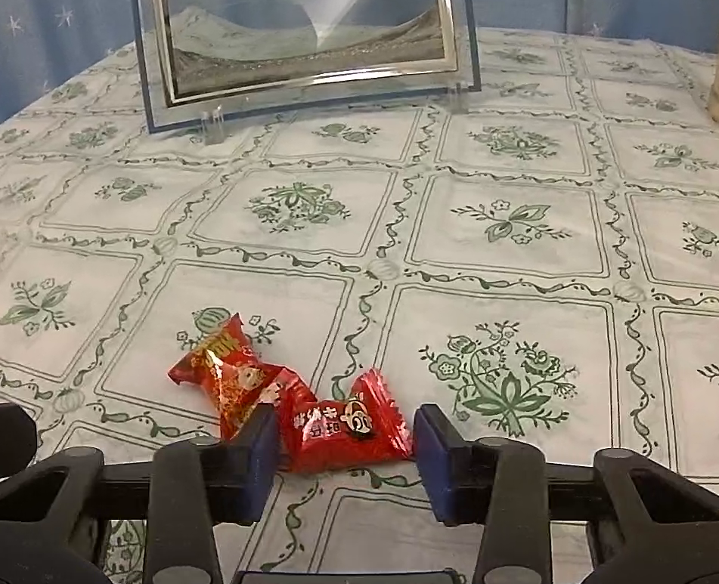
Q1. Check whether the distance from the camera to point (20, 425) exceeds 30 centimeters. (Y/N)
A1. N

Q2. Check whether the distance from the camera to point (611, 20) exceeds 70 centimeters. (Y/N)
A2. N

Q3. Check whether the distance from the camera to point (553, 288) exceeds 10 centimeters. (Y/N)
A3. Y

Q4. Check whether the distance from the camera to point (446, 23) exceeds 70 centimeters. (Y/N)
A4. N

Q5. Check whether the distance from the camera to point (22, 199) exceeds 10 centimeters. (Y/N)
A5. Y

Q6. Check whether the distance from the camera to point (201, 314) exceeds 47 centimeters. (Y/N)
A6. N

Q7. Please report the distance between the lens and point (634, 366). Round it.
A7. Around 18 centimeters.

